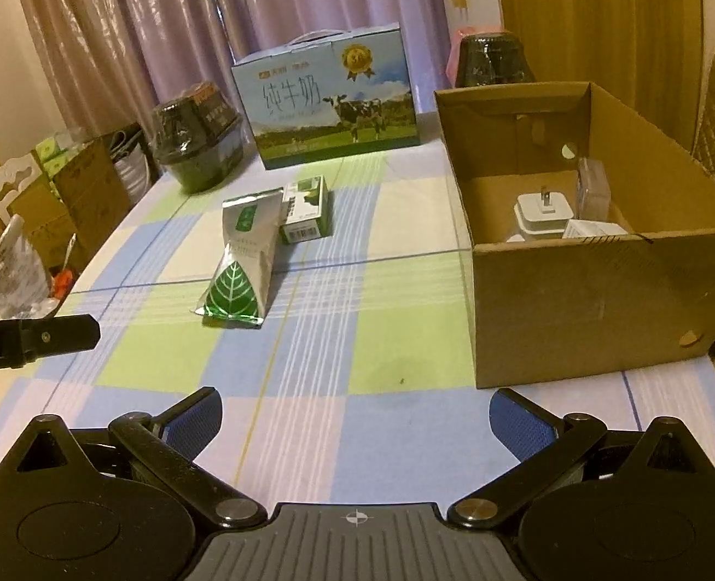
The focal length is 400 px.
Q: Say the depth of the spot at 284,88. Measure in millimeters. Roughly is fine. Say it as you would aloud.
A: five hundred eighty-three millimetres
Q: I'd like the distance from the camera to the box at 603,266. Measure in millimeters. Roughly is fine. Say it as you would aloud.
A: two hundred five millimetres
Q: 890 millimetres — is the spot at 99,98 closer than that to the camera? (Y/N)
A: N
